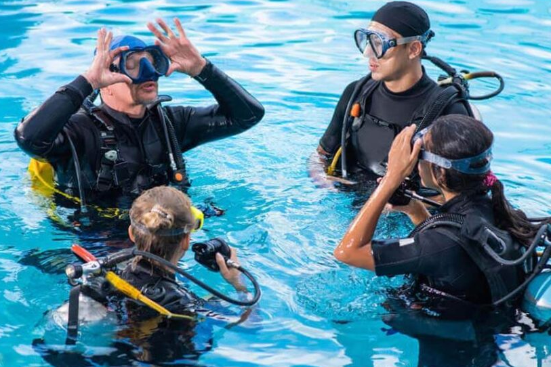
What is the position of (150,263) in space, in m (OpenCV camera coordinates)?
(-0.54, 0.35, 3.73)

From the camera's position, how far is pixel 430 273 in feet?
12.8

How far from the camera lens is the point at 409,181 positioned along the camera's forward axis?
203 inches

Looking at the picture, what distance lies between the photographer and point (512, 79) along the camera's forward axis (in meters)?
8.57

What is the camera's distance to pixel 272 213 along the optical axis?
5761 mm

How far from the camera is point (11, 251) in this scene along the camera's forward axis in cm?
511

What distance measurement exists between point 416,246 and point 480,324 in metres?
0.56

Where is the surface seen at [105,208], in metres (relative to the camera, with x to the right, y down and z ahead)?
(-1.00, 0.15, 5.07)

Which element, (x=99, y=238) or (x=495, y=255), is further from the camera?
(x=99, y=238)

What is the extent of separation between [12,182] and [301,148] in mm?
2222

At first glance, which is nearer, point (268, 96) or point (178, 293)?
point (178, 293)

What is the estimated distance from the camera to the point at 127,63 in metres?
4.91

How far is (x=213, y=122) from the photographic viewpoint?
539 centimetres

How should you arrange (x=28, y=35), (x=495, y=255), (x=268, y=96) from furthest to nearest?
1. (x=28, y=35)
2. (x=268, y=96)
3. (x=495, y=255)

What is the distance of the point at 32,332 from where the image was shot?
4.37 meters

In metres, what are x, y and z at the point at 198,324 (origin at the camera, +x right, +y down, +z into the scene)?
(-0.35, 0.63, 3.86)

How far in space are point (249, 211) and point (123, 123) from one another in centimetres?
117

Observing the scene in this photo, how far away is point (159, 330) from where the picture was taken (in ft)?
12.3

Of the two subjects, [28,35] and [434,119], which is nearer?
[434,119]

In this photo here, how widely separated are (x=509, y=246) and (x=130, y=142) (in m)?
2.31

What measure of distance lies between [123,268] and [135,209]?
1.07 feet

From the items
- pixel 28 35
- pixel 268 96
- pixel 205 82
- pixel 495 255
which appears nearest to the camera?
pixel 495 255

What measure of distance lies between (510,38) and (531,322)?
20.2ft
